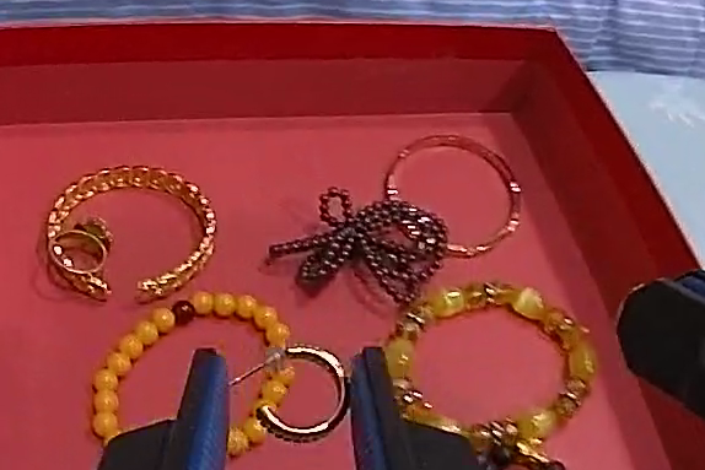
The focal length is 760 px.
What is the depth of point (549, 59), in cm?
30.7
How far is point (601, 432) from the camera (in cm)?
22.6
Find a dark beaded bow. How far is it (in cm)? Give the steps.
Position in the image: (356, 236)
Edge pixels: (302, 236), (442, 261)
Apparent span = √((442 − 302)² + (261 − 236)²) = 142 px
Physical span ≈ 5.1 cm
Depth = focal length × physical span / apparent span = 760 × 5.1 / 142 = 27.3 cm
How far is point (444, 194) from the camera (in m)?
0.296
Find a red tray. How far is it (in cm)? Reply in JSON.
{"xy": [268, 114], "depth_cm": 31.4}
